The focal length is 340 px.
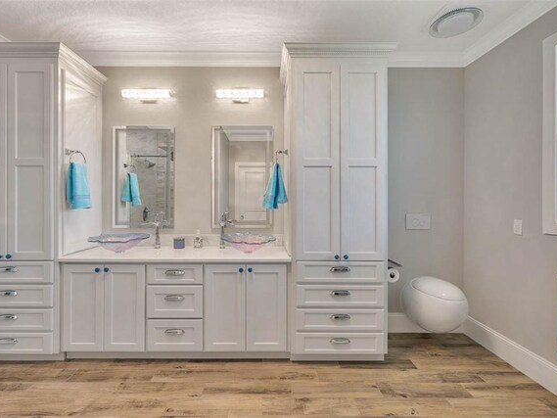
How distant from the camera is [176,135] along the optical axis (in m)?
3.16

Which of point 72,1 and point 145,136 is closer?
point 72,1

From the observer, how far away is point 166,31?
2.71 meters

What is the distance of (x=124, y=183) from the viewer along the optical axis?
3152 mm

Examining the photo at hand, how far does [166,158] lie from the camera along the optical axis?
3149mm

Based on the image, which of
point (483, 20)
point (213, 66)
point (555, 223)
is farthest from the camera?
point (213, 66)

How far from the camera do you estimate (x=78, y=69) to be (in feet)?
8.97

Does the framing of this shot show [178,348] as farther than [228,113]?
No

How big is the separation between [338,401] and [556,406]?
1329 millimetres

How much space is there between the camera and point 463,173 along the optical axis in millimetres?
3203

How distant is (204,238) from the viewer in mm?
3163

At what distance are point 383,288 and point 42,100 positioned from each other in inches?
116

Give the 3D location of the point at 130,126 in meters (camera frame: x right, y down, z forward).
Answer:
(-1.38, -0.77, 3.13)

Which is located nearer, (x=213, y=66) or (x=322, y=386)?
(x=322, y=386)

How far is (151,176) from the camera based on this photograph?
124 inches

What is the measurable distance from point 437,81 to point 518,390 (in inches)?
102

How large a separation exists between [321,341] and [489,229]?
1687 mm

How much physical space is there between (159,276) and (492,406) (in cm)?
239

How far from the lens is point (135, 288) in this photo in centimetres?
255

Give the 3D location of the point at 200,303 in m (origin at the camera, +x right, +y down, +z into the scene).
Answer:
(-0.60, 0.73, 2.57)

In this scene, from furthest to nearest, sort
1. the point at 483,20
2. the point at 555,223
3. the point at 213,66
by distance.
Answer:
the point at 213,66, the point at 483,20, the point at 555,223

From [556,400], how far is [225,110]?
3267 millimetres

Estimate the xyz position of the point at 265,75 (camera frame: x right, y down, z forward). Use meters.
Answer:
(-0.12, -1.25, 3.17)
